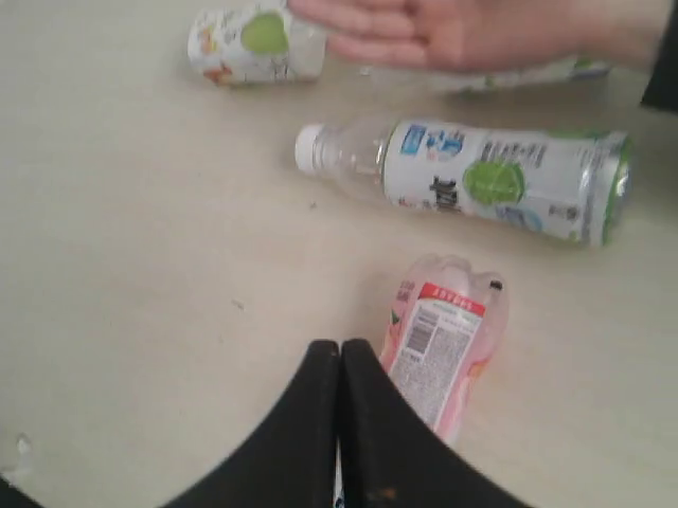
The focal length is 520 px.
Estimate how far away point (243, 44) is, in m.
0.46
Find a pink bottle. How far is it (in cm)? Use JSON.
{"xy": [445, 343], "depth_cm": 28.8}
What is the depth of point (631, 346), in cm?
30.1
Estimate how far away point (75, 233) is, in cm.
53.7
